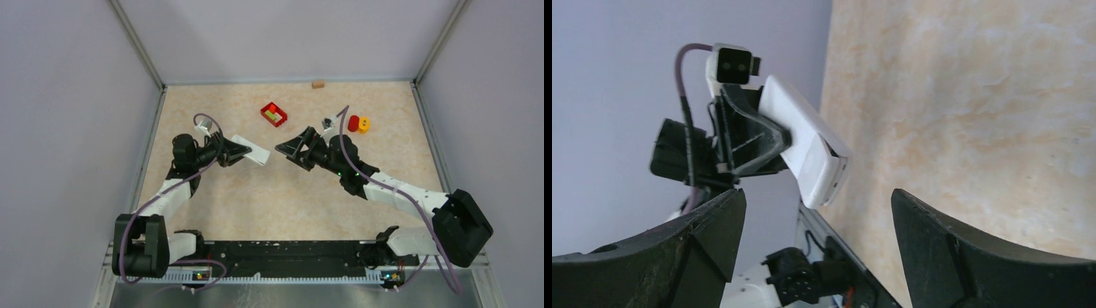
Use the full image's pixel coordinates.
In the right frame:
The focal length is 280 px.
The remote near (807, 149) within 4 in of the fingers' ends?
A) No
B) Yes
B
